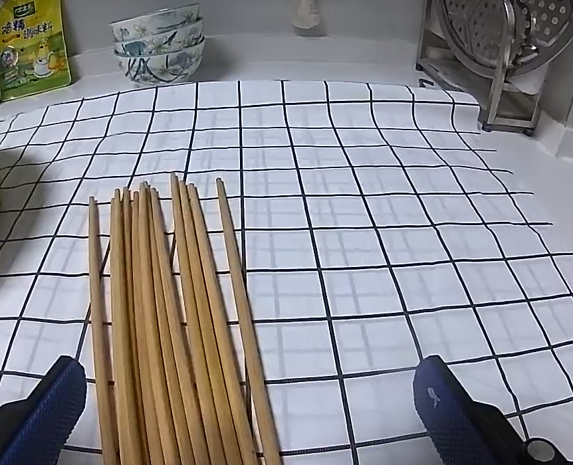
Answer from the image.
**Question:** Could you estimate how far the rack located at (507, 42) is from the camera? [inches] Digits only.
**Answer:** 14.5

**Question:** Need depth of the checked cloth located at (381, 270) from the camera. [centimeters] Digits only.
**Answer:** 26.0

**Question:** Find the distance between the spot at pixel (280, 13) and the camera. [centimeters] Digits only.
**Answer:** 54.2

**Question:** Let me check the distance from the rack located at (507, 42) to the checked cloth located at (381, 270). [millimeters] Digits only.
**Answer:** 318

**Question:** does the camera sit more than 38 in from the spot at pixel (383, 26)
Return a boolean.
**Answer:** false

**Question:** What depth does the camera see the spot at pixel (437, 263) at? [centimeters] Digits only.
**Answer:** 26.5

